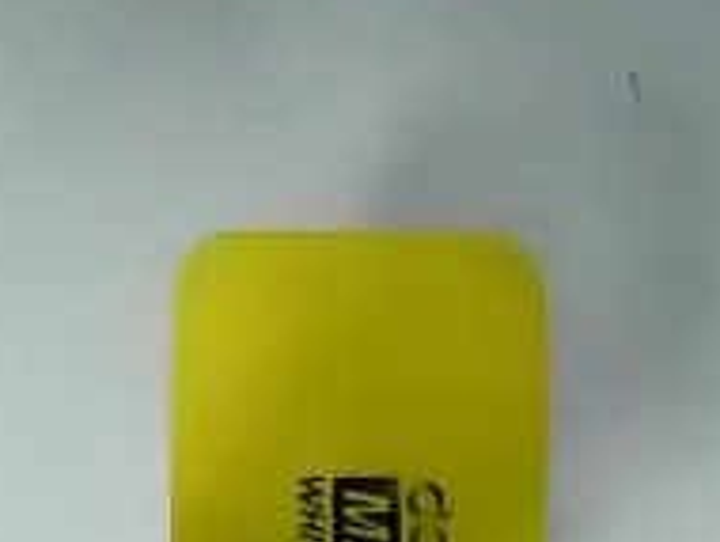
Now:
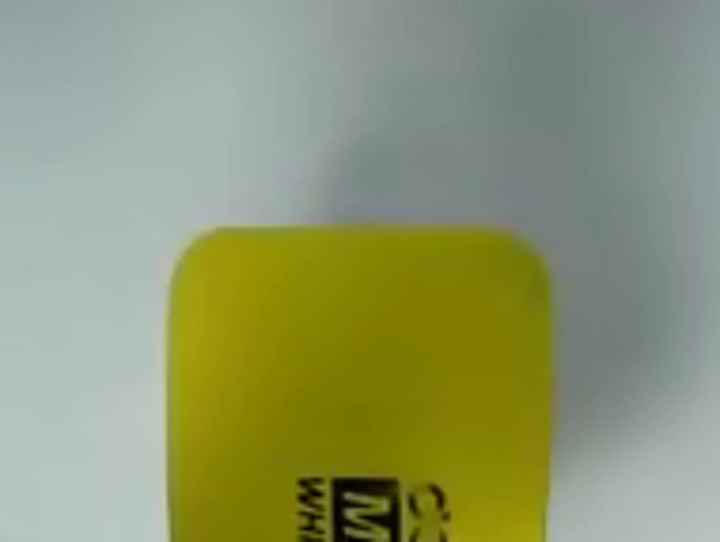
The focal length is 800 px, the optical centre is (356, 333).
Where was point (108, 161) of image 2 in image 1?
out of view
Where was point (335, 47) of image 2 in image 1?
out of view
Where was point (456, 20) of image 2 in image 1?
out of view
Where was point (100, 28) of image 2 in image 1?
out of view
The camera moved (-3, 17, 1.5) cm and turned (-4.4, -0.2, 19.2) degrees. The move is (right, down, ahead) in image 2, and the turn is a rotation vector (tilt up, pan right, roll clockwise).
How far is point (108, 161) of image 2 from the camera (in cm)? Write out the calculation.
Same point in image 1: out of view, so can't triangulate
Depth by eye ≈ 18.7 cm
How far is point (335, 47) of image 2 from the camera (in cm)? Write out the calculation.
Same point in image 1: out of view, so can't triangulate
Depth by eye ≈ 18.8 cm
